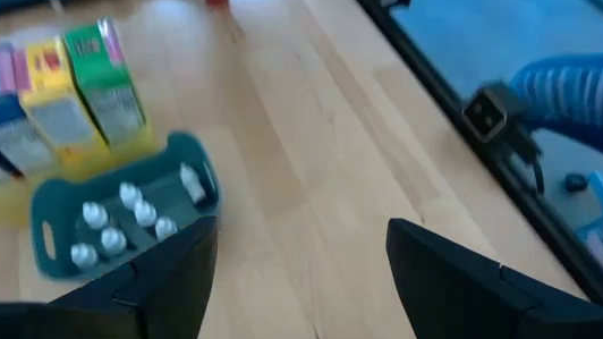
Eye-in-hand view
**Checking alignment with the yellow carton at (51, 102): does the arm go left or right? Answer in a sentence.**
Compared with the jaws, the yellow carton at (51, 102) is off to the left.

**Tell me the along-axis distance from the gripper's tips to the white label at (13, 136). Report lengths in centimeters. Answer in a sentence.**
To be level with the white label at (13, 136), the gripper must still advance 19.2 cm.

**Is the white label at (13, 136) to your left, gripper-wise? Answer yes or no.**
Yes

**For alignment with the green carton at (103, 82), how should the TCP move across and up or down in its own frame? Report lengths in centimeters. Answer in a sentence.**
To line the gripper up with the green carton at (103, 82) in its own frame, it should move 14.3 cm to the left and 2.1 cm up.

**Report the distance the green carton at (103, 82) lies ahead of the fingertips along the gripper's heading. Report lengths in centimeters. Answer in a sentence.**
Counting only the direction the gripper points, the green carton at (103, 82) is ahead of the jaw tips by 20.3 cm.

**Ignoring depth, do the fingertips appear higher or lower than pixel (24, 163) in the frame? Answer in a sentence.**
The fingertips are lower in the frame.

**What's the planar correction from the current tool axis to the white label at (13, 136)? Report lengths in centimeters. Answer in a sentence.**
In the gripper's frame, pointing the fingers straight at the white label at (13, 136) calls for a shift of 22.0 cm to the left and 2.1 cm down.

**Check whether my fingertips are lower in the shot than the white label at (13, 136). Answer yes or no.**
Yes.

